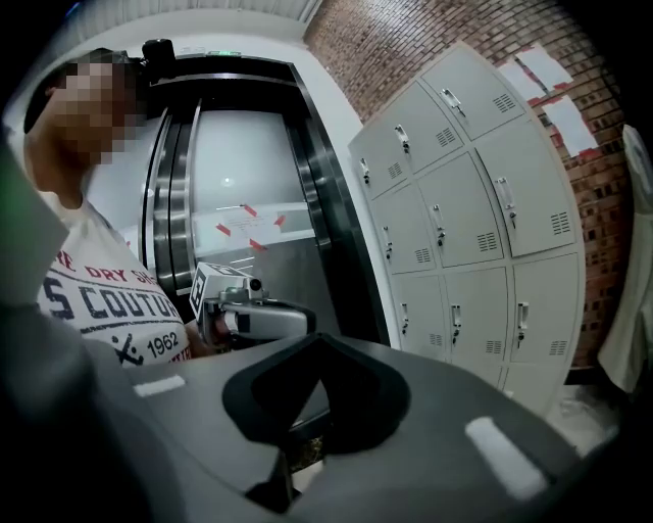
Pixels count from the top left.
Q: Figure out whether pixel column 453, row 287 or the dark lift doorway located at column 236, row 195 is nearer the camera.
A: pixel column 453, row 287
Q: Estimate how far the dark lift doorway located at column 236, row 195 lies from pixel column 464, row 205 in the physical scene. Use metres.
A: 1.123
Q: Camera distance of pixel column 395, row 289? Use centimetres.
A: 84.9
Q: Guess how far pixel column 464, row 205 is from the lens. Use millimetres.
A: 469
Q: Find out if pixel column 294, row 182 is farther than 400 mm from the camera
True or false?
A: true
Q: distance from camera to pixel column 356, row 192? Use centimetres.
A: 90.0
